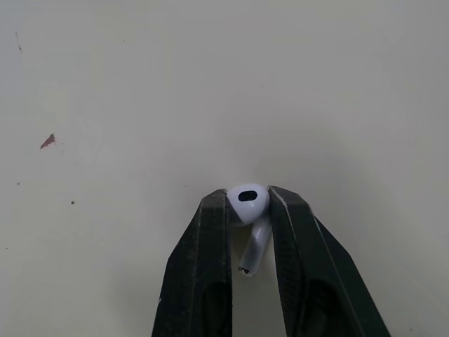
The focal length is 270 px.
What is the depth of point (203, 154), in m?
0.110
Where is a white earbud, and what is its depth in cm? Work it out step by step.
Position in the image: (248, 198)
Edges: (246, 184), (259, 265)
Span in the image = √((259 - 246)² + (265 - 184)²) = 82 px
Physical span ≈ 2.9 cm
Depth = focal length · physical span / span in the image = 270 · 2.9 / 82 = 9.5 cm
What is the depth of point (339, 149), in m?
0.112
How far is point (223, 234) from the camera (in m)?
0.068
